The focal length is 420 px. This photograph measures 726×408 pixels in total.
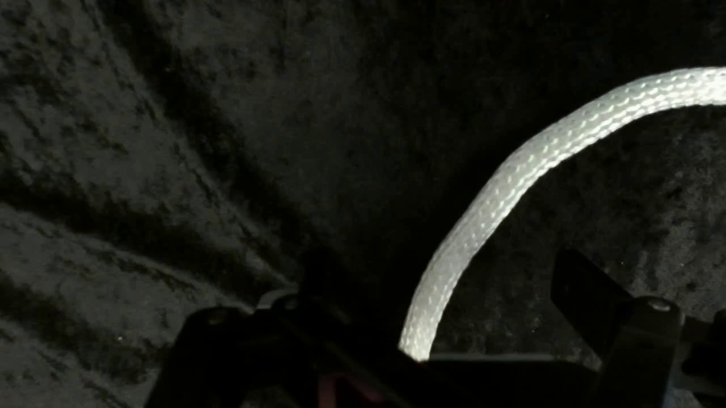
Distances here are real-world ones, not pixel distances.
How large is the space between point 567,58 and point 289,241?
0.131 metres

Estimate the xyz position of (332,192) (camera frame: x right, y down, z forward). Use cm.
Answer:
(-1.3, -0.6, 17.1)

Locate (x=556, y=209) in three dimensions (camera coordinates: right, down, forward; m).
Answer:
(0.078, 0.001, 0.170)

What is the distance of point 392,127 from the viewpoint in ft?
0.544

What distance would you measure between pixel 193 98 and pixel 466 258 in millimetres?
125

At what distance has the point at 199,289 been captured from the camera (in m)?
0.179

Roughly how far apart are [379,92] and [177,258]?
10.9 centimetres

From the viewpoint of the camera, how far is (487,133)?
165mm

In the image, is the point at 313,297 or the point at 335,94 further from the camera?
the point at 335,94

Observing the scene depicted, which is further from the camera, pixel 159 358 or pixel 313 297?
pixel 159 358

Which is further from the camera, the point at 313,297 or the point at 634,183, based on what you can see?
the point at 634,183

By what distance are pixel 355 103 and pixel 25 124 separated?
133 mm

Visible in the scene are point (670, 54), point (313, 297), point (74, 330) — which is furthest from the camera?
point (74, 330)

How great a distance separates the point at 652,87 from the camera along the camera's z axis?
0.151 meters

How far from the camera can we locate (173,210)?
0.173 m

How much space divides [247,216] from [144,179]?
0.145 ft

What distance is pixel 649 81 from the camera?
0.153m

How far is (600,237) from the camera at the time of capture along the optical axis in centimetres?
17.3

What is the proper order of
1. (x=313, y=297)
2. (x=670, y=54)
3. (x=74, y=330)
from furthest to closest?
(x=74, y=330)
(x=670, y=54)
(x=313, y=297)

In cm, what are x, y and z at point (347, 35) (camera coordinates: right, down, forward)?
(-0.7, -6.5, 15.9)

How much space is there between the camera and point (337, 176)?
17.0cm

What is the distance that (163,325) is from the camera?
7.20 inches

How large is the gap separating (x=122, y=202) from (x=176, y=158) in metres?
0.030
